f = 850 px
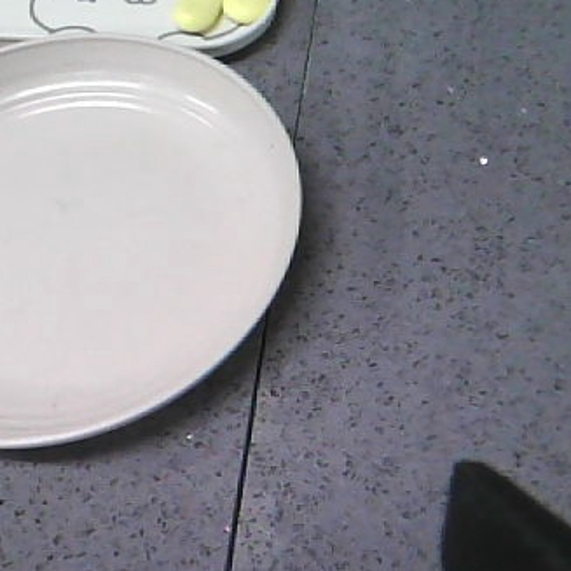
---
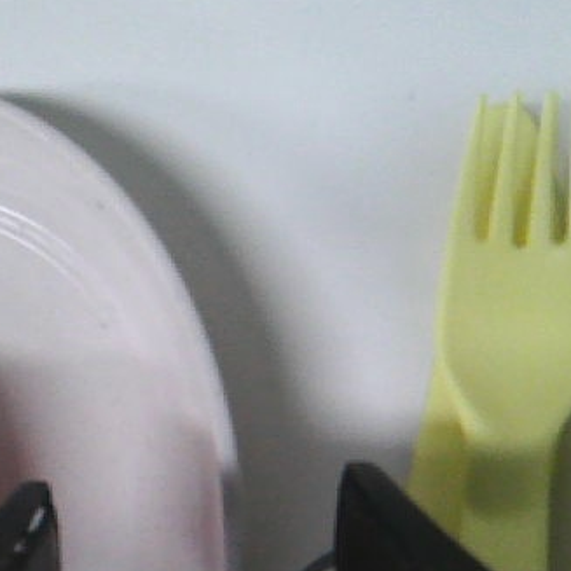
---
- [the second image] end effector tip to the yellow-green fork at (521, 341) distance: 5.7 centimeters
